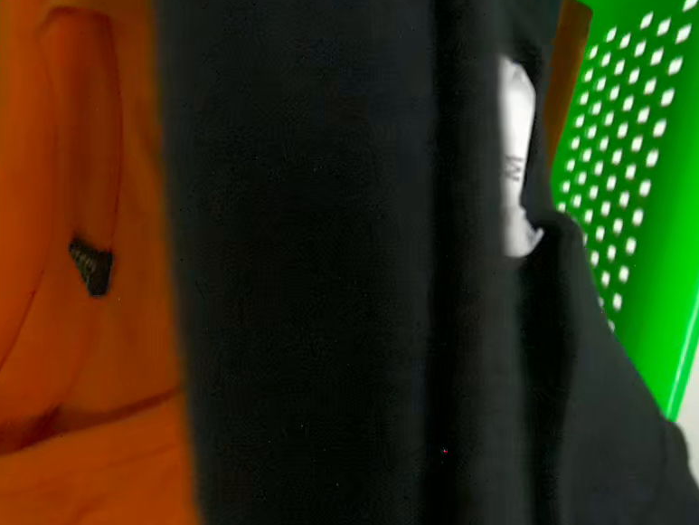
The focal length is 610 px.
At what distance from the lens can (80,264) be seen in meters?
0.249

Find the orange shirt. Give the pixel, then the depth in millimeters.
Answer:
(58, 456), 246 millimeters

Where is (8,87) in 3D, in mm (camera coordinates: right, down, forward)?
(-116, -56, 240)

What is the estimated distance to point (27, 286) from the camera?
0.253 meters

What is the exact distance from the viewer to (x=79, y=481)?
0.821 ft

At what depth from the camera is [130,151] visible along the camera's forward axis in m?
0.241

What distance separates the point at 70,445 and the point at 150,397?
32mm

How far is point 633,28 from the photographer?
16.7 centimetres

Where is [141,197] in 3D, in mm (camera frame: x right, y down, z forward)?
(-74, -21, 242)

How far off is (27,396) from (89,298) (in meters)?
0.042

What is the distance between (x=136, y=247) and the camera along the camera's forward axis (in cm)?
24.6

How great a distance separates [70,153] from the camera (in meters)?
0.247

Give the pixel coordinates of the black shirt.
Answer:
(339, 343)

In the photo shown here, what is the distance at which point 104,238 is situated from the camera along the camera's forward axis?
9.87 inches
